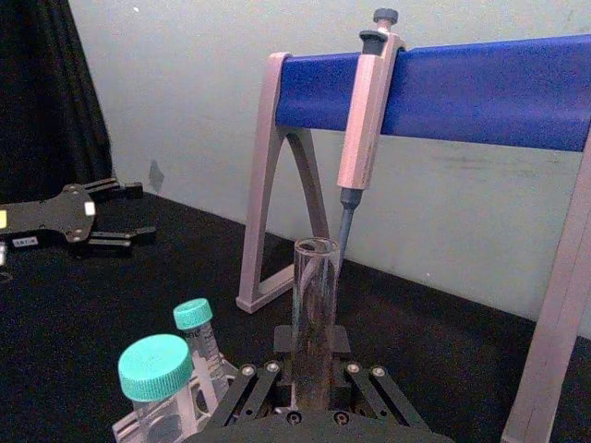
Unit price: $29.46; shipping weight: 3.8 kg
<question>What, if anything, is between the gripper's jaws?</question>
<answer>The gripper is holding a clear, empty-looking tube.</answer>
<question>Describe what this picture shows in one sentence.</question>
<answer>A gripper holds a clear tube over a black surface, with teal-capped containers, a pipette on a blue-barred stand and another robotic gripper nearby.</answer>
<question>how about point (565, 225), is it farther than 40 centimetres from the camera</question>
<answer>No</answer>
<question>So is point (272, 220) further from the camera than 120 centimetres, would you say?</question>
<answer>No</answer>
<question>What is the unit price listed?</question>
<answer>The unit price listed is $29.46.</answer>
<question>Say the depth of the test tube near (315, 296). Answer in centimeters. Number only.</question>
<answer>13</answer>
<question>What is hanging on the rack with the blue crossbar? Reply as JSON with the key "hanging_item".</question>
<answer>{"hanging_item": "pipette"}</answer>
